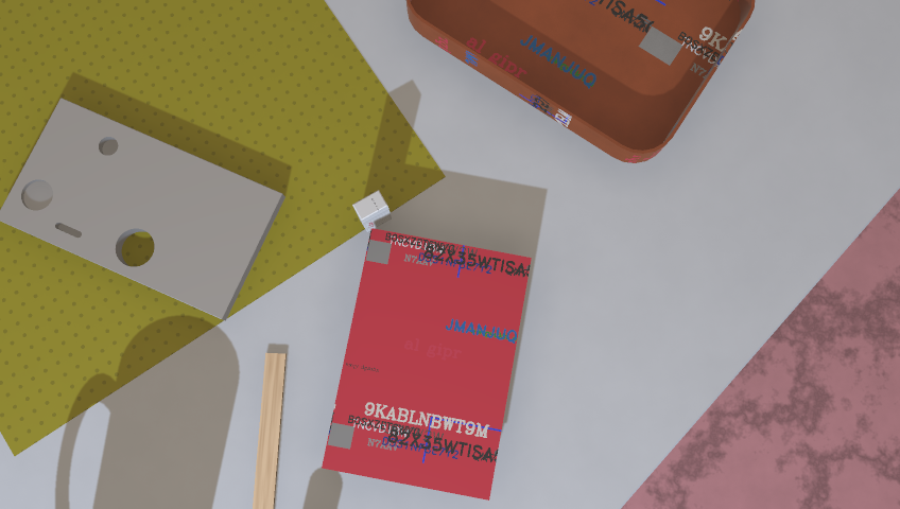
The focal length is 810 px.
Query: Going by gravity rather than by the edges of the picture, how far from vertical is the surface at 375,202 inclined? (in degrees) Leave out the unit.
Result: 90
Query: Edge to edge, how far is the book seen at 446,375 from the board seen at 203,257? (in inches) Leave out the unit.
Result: 3.2
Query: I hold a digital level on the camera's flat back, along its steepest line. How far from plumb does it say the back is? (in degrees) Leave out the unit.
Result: 81
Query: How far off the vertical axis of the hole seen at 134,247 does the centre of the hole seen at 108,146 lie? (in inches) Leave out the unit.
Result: 3.5
